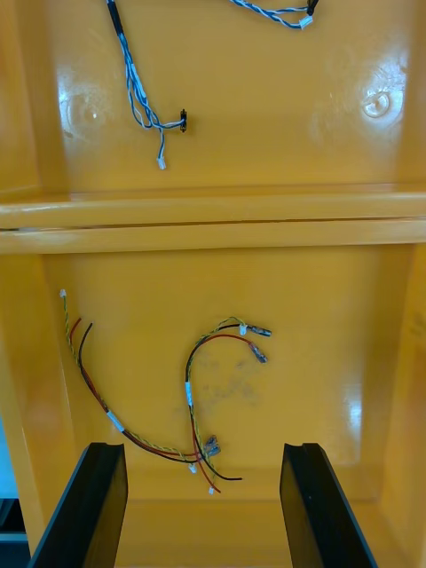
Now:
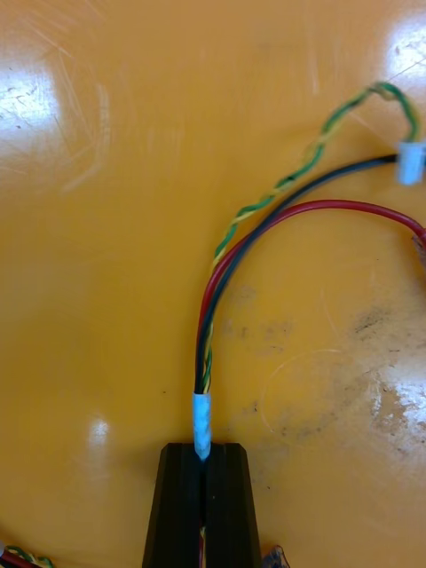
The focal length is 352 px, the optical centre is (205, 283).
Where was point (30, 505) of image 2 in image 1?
[136, 417]
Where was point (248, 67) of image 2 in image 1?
[206, 303]
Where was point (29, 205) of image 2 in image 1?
[149, 331]
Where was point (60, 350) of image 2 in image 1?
[153, 368]
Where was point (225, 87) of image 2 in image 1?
[200, 307]
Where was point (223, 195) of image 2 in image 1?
[199, 331]
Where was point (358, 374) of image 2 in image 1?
[238, 378]
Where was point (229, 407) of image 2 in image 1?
[200, 387]
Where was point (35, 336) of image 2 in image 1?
[146, 364]
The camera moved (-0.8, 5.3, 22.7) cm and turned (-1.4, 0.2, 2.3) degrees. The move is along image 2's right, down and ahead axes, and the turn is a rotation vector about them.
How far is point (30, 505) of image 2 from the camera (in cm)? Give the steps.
Match in image 1: (136, 417)
Lens distortion: small
Without the rotation = (136, 417) rotated by (1.4, -0.2, -2.3) degrees = (141, 410)
Disparity in x = 141 - 30 = 111 px
Pixels from centre = 141 - 205 = -64 px
Depth = (focal length × move right - pixels from centre × move ahead) / disparity = (352 × (-0.8) - (-64) × 22.7) / 111 = (-281.6 - (-1452.8)) / 111 = 1171.2 / 111 = 10.6 cm
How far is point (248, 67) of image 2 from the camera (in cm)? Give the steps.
Match in image 1: (206, 303)
Lens distortion: small
Without the rotation = (206, 303) rotated by (1.4, -0.2, -2.3) degrees = (205, 294)
Disparity in y = 294 - 67 = 227 px
Pixels from centre = 294 - 283 = 11 px
Depth = (focal length × move down - pixels from centre × move ahead) / disparity = (352 × 5.3 - 11 × 22.7) / 227 = (1865.6 - 249.7) / 227 = 1615.9 / 227 = 7.1 cm
